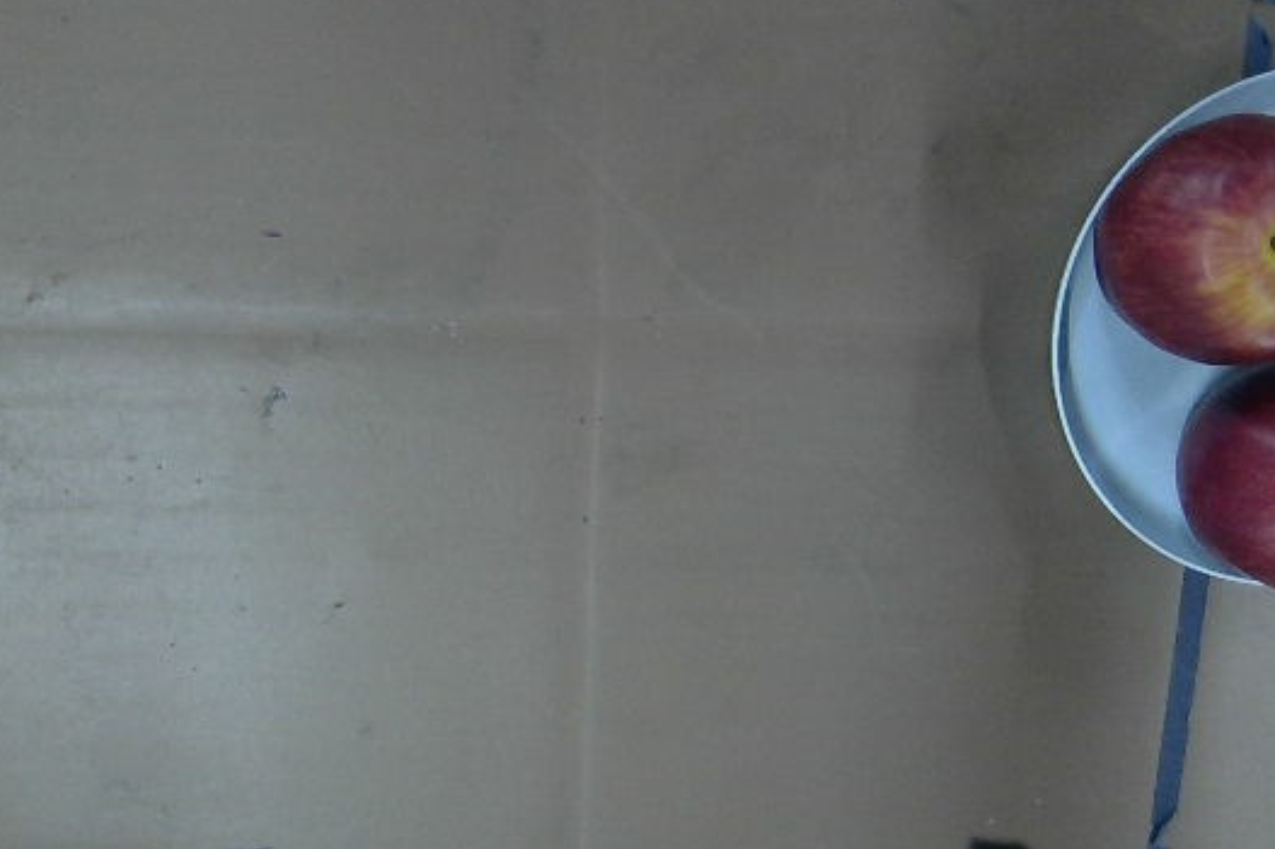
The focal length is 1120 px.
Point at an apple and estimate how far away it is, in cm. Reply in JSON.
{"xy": [1198, 226], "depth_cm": 33.9}
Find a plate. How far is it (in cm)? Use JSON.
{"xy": [1131, 395], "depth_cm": 41.0}
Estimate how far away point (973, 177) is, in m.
0.403
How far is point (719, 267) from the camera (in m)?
0.408
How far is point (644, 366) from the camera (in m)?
0.414
